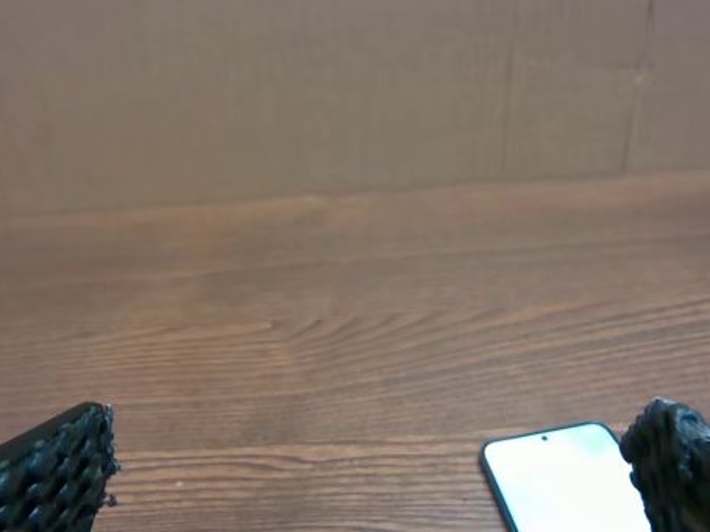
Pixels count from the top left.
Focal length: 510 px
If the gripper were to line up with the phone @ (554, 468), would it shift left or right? right
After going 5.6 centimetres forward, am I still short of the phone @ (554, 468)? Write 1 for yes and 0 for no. 1
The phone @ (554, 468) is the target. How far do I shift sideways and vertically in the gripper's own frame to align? right 10.5 centimetres, down 14.8 centimetres
